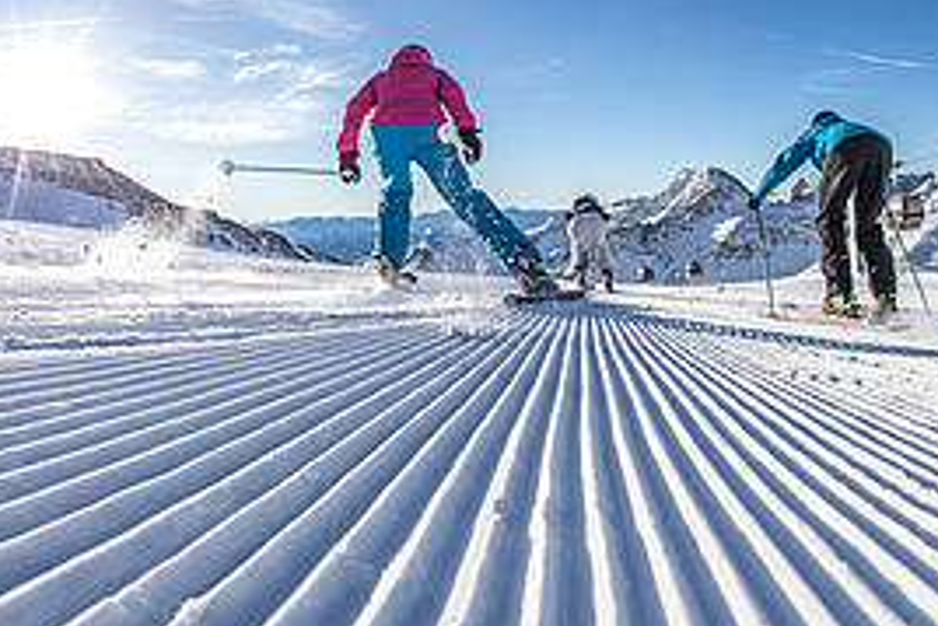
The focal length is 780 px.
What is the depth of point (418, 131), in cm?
479.0
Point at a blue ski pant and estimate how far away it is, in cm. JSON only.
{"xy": [446, 183], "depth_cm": 481.1}
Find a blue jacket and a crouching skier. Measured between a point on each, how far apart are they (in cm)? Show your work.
Blue jacket: at (810, 152), depth ≈ 459.3 cm
Crouching skier: at (418, 141), depth ≈ 480.0 cm
Gap in the image plane ≈ 235.1 cm
Depth gap = 480.0 - 459.3 = 20.7 cm
Straight-line distance = sqrt(gap in the image plane^2 + depth gap^2) = sqrt(235.1^2 + 20.7^2) = 236.0 cm
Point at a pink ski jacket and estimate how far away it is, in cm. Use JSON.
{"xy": [407, 96], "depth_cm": 480.3}
